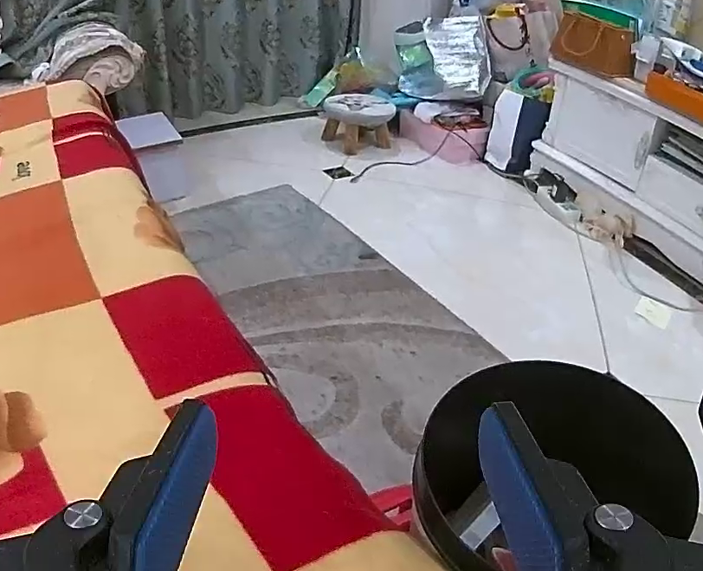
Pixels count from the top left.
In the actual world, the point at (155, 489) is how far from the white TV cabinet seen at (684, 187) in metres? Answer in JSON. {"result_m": 1.66}
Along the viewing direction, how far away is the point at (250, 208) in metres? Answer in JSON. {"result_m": 1.53}
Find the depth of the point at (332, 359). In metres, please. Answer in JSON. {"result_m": 1.05}
